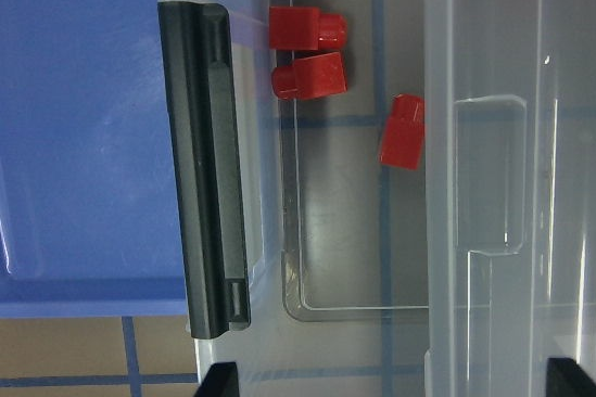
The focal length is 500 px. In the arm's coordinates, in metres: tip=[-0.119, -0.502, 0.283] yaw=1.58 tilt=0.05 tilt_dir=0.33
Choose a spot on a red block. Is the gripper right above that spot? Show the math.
Red block: at (404, 133)
Going straight down, the gripper lands at: (361, 205)
Error right in the picture ≈ 0.033 m
Error up in the picture ≈ 0.064 m
Picture right, in the arm's axes = (cos(yaw), sin(yaw)) = (cos(1.58), sin(1.58)) = (-0.009, 1.000)
Picture up, in the arm's axes = (-sin(yaw), cos(yaw)) = (-1.000, -0.009)
Move = error right · picture right + error up · picture up = 0.033 · (-0.009, 1.000) + 0.064 · (-1.000, -0.009) = (-0.064, 0.032) m
Goal = tip + move = (-0.119, -0.502) + (-0.064, 0.032) = (-0.183, -0.470) m
Length of the move = √((-0.064)² + 0.032²) = 0.072 m
Lined up (within 0.02 m)? 0.072 ≥ 0.02, so no
